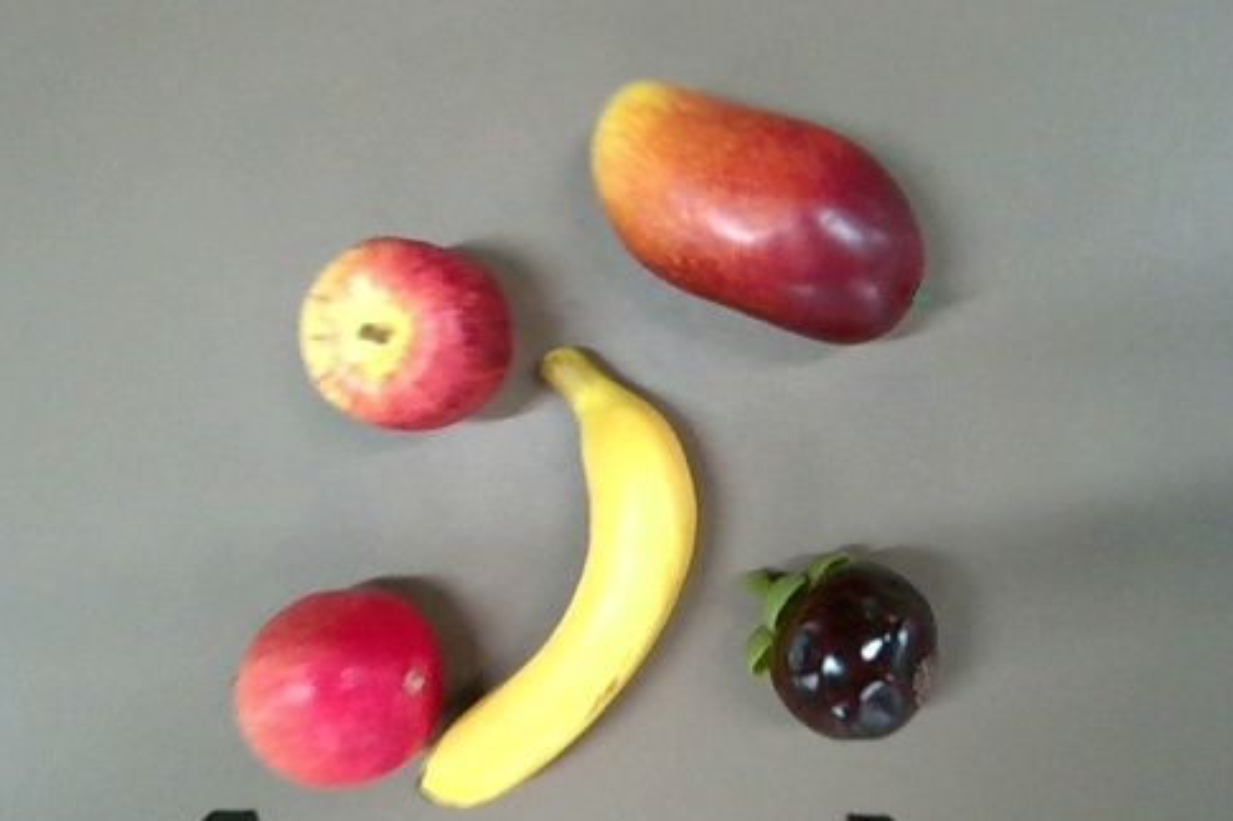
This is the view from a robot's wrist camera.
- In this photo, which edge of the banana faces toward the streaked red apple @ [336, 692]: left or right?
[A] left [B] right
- A
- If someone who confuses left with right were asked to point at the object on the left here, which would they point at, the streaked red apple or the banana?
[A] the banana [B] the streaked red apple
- A
